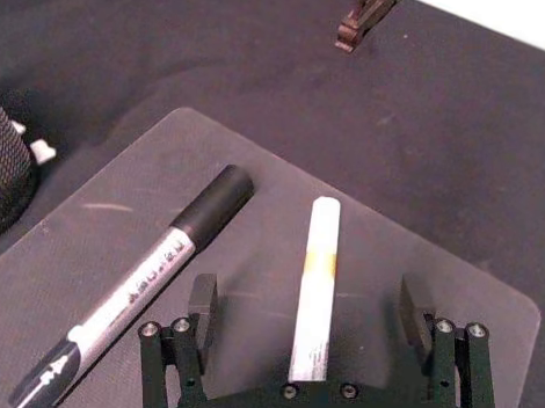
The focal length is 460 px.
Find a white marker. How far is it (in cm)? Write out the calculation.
Pixel: (321, 266)
Edges: (299, 288), (334, 292)
Span in pixels = √((334 − 299)² + (292 − 288)²) = 35 px
Physical span ≈ 1.5 cm
Depth = focal length × physical span / span in pixels = 460 × 1.5 / 35 = 19.7 cm
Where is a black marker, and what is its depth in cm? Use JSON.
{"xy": [152, 279], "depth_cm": 20.0}
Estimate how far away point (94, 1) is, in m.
0.355
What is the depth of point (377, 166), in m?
0.267
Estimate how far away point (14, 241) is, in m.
0.224
